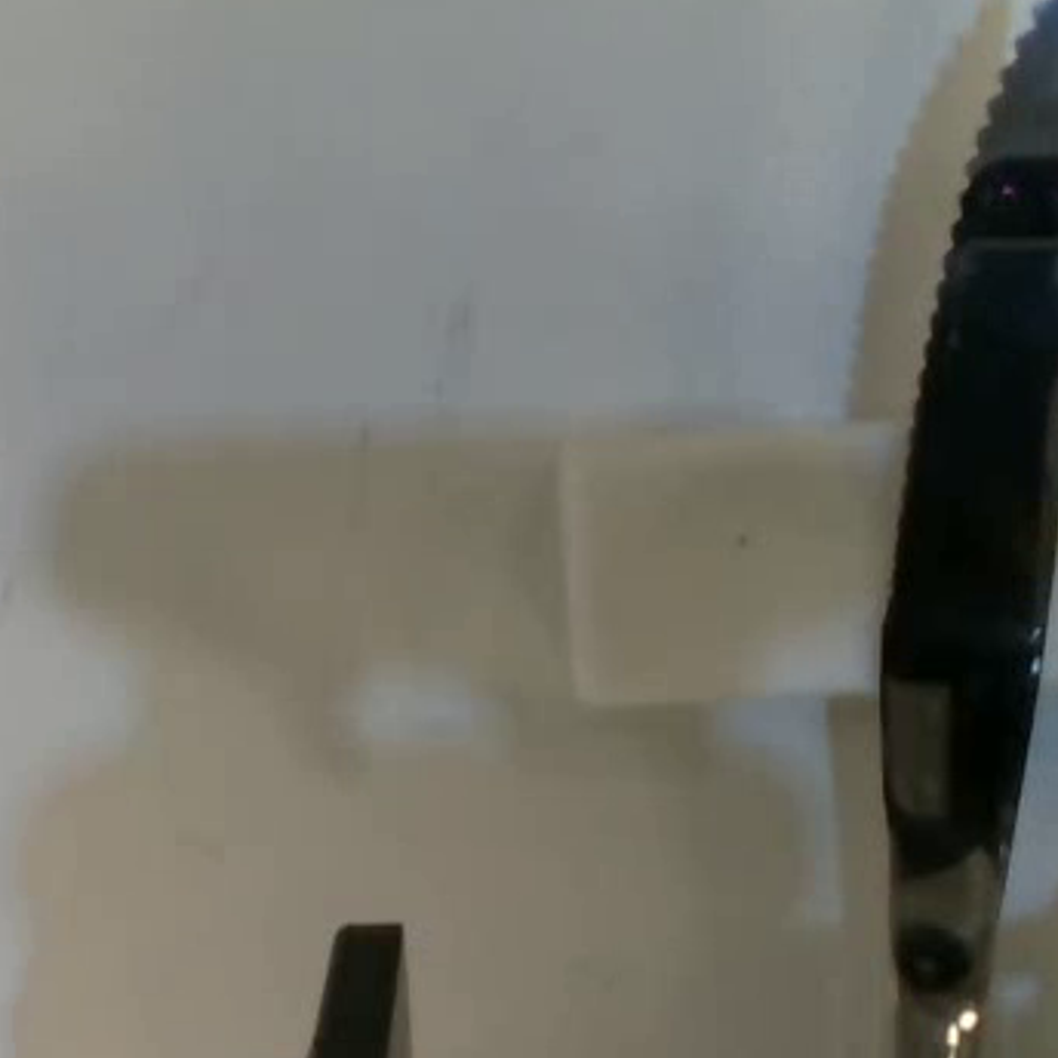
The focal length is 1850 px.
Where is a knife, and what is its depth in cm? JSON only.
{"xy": [979, 530], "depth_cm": 20.2}
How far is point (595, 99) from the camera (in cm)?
22.4
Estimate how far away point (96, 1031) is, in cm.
25.0
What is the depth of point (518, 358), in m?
0.229
